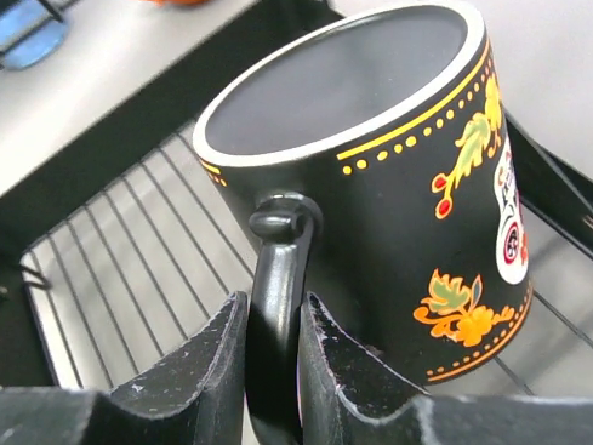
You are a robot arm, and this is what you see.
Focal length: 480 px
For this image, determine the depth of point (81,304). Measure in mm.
Roughly 315 mm from the viewpoint.

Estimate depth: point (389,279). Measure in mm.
I'd estimate 142 mm.

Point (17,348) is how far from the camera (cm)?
Approximately 27.6 cm.

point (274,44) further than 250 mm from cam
Yes.

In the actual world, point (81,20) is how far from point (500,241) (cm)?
~54.8 cm

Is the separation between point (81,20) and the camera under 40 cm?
No.

